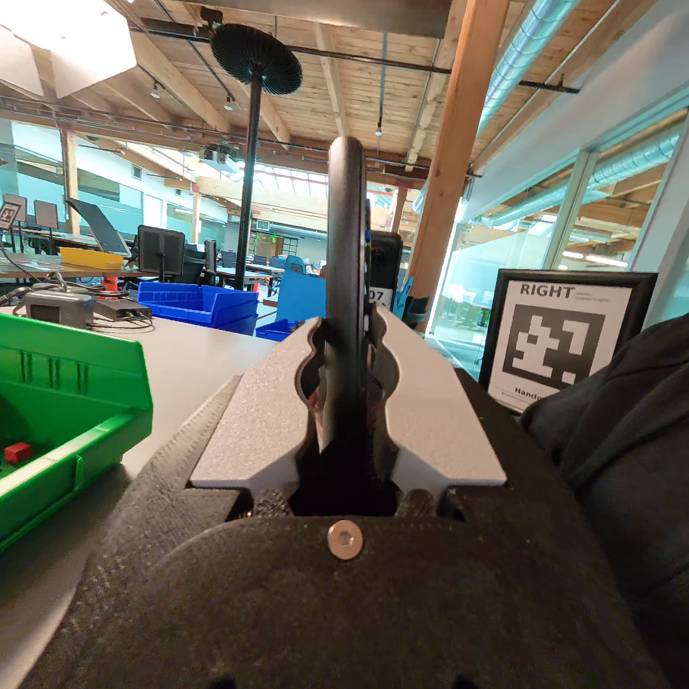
Q: Say the depth of the grey table near (193, 357).
A) 29.7 cm B) 48.6 cm
A: B
Q: For the black remote control near (345, 223) and the green bin near (74, 391), which is farther from the camera?
A) the green bin B) the black remote control
A: A
Q: does point (436, 228) sit closer to the lens than point (114, 344) does
A) No B) Yes
A: A
Q: Give me the direct distance from the green bin near (74, 391) to the black remote control near (345, 223).
A) 15.9 cm B) 67.1 cm C) 25.7 cm D) 41.5 cm
A: C
Q: Need depth of point (479, 87) from the camera.
A) 38.1 cm B) 74.4 cm C) 145.3 cm D) 283.9 cm
A: C
Q: Point (147, 25) — depth?
A) 86.8 cm B) 296.7 cm C) 160.5 cm
A: B
Q: Who's closer to the camera, point (674, 574) or point (688, 210)?
A) point (688, 210) B) point (674, 574)
A: B
Q: camera to point (621, 205) distance pls
A) 326.4 cm B) 148.6 cm
A: A
